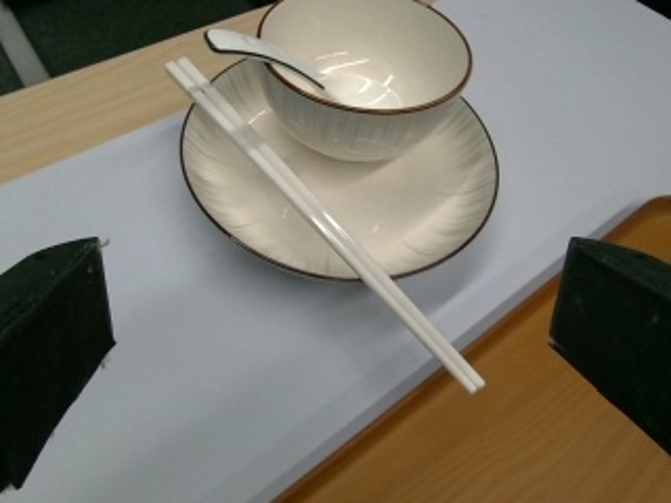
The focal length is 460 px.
From the viewpoint of this photo, the chopsticks seen at (317,214) is 8.6 in away.
The distance from the camera to pixel (273,399) is 8.1 in.
The z-distance from the camera to pixel (642,137) is 13.6 in.
Going straight from pixel (642,137) to the chopsticks seen at (317,214) covers 10.6 in.
Of pixel (93,68) and pixel (231,407), the one sitting further away is pixel (93,68).
Relative to the camera, pixel (634,214) sits at a depth of 11.2 in.
Looking through the camera, pixel (183,139) is about 9.6 in away.
